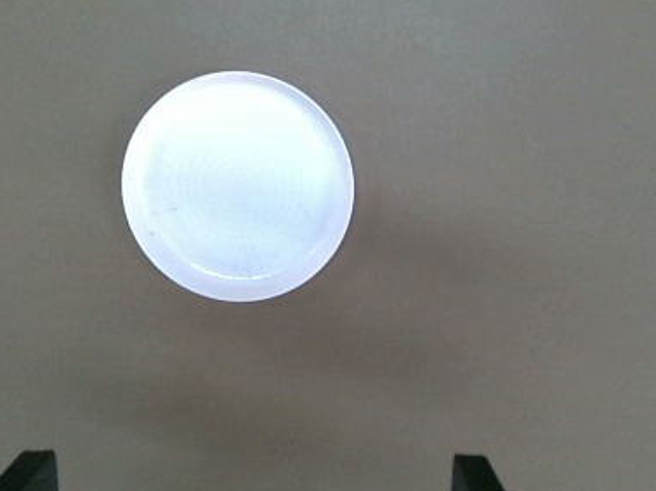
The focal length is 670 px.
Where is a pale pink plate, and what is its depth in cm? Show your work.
Location: (238, 184)
Opposite edges: (154, 103), (320, 269)
Span in the image = √((320 − 154)² + (269 − 103)²) = 235 px
Physical span ≈ 18.6 cm
Depth = focal length × physical span / span in the image = 670 × 18.6 / 235 = 53.0 cm
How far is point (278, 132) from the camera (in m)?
0.532
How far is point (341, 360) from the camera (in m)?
0.576
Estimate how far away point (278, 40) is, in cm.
52.3
